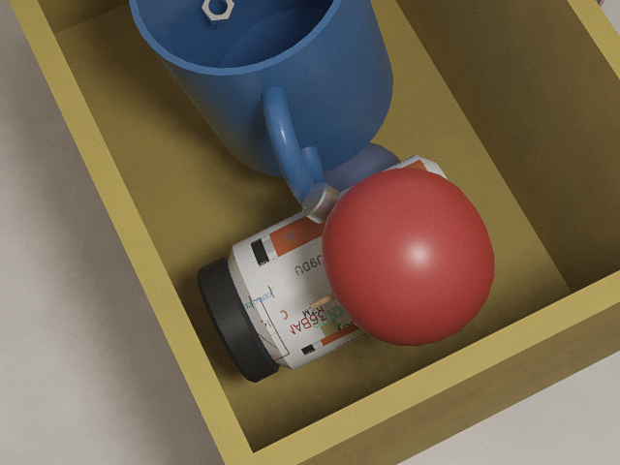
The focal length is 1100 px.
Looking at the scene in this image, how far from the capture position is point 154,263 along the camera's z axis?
1.256 ft

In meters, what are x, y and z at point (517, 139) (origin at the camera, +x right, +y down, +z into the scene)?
(0.100, -0.045, 0.529)

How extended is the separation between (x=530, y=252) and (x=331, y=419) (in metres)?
0.228

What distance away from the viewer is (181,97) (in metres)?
0.590

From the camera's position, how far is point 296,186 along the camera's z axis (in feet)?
1.425

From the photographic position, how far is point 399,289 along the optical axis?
1.241 ft

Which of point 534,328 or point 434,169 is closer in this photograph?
point 534,328

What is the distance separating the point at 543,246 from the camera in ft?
1.839

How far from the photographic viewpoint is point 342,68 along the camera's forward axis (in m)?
0.445

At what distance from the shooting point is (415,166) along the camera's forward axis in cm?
46.9

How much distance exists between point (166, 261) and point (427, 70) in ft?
0.574

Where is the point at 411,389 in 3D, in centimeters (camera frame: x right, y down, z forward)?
(3.4, 5.3, 36.7)

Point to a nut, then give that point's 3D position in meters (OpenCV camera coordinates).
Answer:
(220, 17), at (-0.040, -0.097, 0.494)

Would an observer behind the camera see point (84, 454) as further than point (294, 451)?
Yes

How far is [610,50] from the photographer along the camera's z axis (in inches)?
16.14

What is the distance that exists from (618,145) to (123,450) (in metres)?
0.272

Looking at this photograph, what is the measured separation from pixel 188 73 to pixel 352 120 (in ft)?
0.295

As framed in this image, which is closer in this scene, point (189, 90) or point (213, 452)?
point (189, 90)
